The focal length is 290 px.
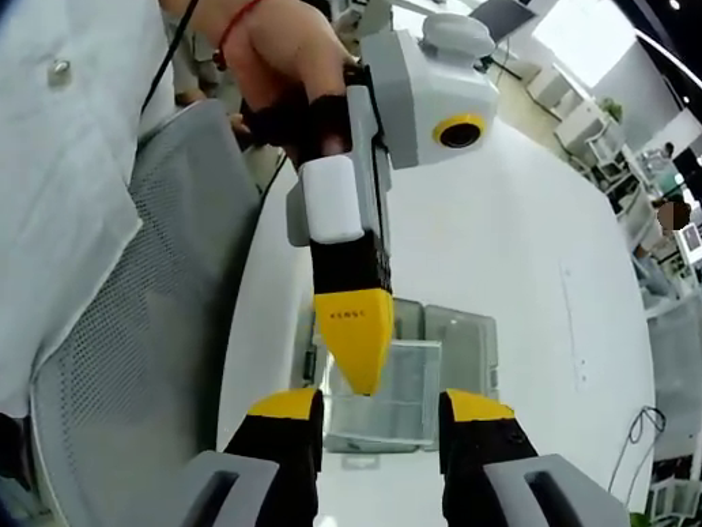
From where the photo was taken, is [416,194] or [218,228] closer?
[218,228]

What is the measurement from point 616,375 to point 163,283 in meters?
0.844

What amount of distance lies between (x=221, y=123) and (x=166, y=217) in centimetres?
10.4

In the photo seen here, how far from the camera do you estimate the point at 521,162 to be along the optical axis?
615 mm

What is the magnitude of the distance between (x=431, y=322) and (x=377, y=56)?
27.2 centimetres

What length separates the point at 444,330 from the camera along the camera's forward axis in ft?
1.030

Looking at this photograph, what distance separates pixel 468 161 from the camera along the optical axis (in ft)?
1.721

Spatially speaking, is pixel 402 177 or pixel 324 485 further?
pixel 402 177

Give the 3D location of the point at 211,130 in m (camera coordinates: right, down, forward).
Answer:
(-0.135, -0.124, 0.229)

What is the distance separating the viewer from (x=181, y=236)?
231 mm

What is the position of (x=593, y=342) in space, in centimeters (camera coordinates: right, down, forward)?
(50.5, 17.0, 43.0)

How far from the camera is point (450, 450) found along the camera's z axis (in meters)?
0.068

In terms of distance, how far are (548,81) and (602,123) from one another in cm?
133.5

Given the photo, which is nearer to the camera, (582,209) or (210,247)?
(210,247)

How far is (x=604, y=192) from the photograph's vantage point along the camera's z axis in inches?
90.60

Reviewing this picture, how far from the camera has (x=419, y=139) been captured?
0.444ft

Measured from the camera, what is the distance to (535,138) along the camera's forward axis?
2526 millimetres
